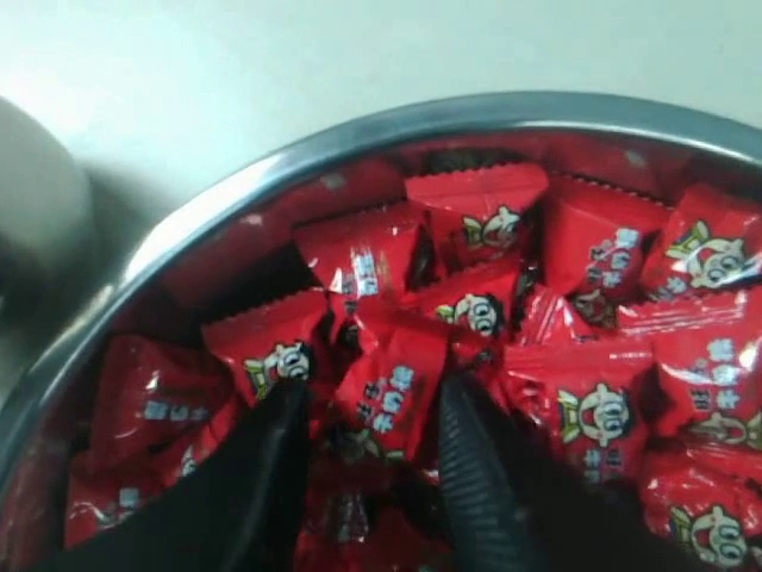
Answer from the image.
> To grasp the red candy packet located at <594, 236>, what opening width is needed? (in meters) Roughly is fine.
Around 0.02 metres.
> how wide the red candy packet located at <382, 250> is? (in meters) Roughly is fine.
Around 0.03 metres.
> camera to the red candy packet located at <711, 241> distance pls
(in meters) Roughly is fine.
Around 0.12 metres.
